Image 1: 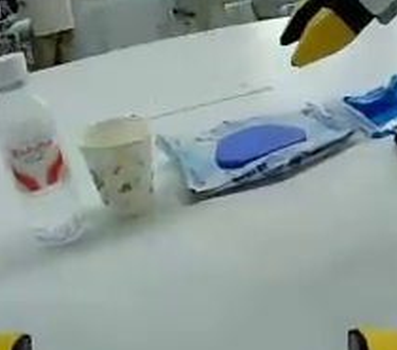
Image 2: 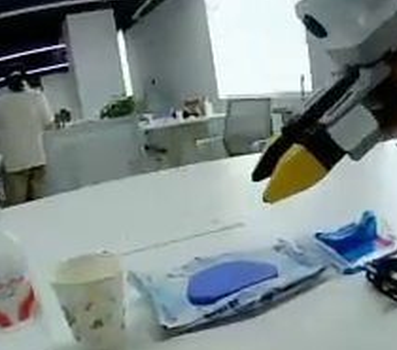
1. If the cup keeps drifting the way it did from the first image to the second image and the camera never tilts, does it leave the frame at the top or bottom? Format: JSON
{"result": "bottom"}
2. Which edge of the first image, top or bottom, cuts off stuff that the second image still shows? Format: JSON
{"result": "top"}
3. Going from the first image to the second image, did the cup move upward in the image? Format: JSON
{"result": "no"}
